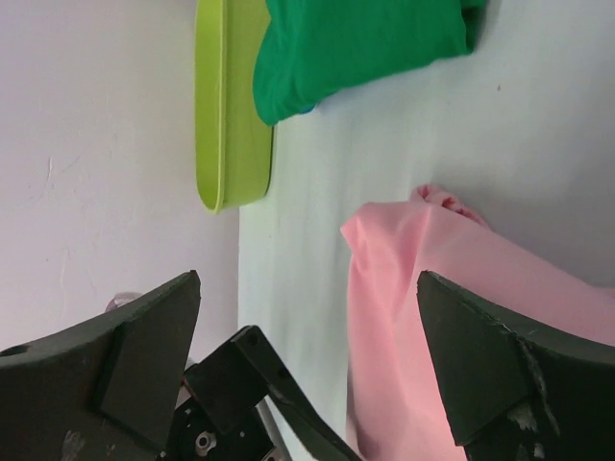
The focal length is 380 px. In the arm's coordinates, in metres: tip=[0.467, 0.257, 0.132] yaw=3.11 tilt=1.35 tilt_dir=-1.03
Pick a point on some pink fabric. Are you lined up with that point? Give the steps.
Pink fabric: pixel (398, 240)
Where the gripper would land, going straight down: (455, 270)
Gap right in the picture ≈ -0.028 m
Gap up in the picture ≈ 0.015 m
Picture right, in the arm's axes = (cos(yaw), sin(yaw)) = (cos(3.11), sin(3.11)) = (-1.000, 0.032)
Picture up, in the arm's axes = (-sin(yaw), cos(yaw)) = (-0.032, -1.000)
Move = gap right * picture right + gap up * picture up = -0.028 * (-1.000, 0.032) + 0.015 * (-0.032, -1.000) = (0.028, -0.016) m
Target = tip + move = (0.467, 0.257) + (0.028, -0.016) = (0.495, 0.241) m
Distance to move = sqrt(0.028^2 + (-0.016)^2) = 0.032 m
Lined up (within 0.02 m)? 0.032 >= 0.02, so no
